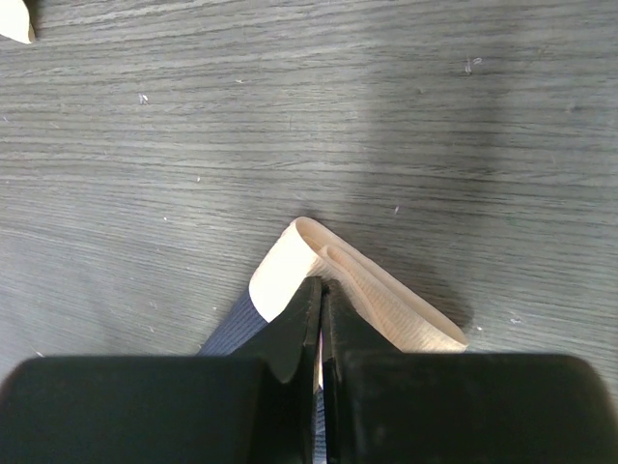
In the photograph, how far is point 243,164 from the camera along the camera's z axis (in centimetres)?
15.3

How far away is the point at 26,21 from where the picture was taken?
160 millimetres

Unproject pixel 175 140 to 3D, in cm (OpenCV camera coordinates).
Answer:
(-5.1, -3.5, 16.3)

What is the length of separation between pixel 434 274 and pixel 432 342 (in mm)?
23

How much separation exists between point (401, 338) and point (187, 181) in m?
0.102

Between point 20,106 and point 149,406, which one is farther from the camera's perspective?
point 20,106

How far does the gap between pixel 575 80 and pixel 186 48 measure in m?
0.116

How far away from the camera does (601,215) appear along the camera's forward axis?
0.349 feet

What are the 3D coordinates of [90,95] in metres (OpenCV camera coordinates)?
(-0.088, -0.055, 0.172)

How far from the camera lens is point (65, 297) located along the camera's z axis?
0.888 ft

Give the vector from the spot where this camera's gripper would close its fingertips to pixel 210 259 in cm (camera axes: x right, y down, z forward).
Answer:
(-4.7, -0.8, 3.8)

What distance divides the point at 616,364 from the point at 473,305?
4.6 cm

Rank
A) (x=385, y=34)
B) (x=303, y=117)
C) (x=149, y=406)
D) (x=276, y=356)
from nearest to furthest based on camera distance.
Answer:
(x=149, y=406), (x=276, y=356), (x=385, y=34), (x=303, y=117)

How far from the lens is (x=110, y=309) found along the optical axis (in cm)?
25.2

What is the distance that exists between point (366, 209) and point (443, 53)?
2.07 inches

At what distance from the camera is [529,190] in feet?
0.367

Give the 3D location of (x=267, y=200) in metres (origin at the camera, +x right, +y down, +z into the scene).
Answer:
(-0.015, -0.012, 0.156)

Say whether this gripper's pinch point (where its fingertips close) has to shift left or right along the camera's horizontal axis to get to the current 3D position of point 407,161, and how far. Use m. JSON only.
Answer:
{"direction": "right", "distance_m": 0.026}

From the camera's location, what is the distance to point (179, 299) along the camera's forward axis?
21.4cm

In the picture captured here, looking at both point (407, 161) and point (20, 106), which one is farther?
point (20, 106)

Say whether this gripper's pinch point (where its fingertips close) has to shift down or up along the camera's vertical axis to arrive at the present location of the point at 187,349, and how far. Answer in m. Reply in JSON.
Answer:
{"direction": "down", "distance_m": 0.045}

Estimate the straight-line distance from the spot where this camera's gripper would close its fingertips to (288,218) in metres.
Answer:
0.028

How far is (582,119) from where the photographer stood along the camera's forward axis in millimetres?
98

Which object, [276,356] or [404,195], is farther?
[404,195]

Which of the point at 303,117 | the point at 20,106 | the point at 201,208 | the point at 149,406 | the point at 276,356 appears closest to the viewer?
the point at 149,406

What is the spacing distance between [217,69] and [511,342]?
0.134 m

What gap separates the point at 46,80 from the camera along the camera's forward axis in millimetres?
180
